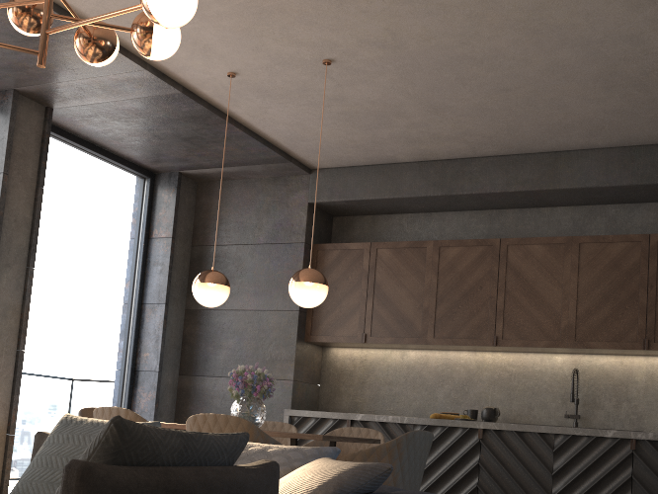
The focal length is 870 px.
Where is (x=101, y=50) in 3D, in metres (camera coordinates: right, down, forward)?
(-0.97, -0.83, 3.85)

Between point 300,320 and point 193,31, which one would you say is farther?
point 300,320

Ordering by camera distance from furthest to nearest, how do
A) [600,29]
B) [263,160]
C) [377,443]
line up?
[263,160]
[377,443]
[600,29]

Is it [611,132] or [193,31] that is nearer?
[193,31]

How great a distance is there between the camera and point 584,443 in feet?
19.9

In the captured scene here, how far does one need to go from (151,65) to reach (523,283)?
3172 millimetres

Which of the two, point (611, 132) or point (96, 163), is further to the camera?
point (96, 163)

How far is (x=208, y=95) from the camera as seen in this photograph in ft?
20.5

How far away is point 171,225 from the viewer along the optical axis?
310 inches

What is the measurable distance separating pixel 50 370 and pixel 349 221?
2.89 m

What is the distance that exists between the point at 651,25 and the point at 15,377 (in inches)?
185

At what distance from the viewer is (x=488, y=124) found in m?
6.34

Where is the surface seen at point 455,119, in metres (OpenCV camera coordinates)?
(0.90, -0.90, 6.29)

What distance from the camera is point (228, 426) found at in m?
4.29

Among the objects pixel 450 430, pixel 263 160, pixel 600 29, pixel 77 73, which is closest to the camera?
pixel 600 29

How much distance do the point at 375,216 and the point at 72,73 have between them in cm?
299

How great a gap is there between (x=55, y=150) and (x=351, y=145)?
2.33m

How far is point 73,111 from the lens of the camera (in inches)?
262

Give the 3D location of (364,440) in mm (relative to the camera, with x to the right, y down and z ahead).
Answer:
(202, 1116, 4962)

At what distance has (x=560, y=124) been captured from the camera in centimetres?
622

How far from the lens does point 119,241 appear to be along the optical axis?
7.66m

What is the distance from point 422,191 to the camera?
23.6ft

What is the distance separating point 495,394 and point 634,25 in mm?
3298
